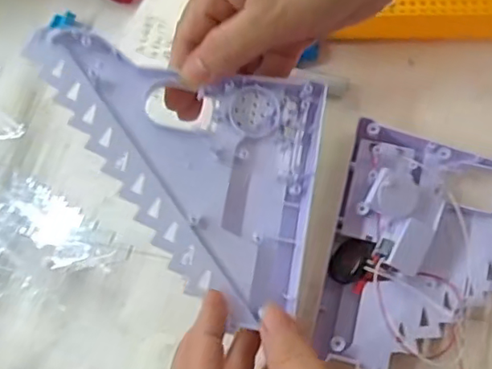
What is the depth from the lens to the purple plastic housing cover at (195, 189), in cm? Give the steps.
Edge pixels: (26, 51), (322, 130)
True span across the line of sight ≈ 16.3 cm
Apparent span = √((322 - 26)² + (130 - 51)²) = 306 px
Focal length ≈ 550 px
Distance from the camera = focal length × true span / apparent span = 550 × 16.3 / 306 = 29.3 cm
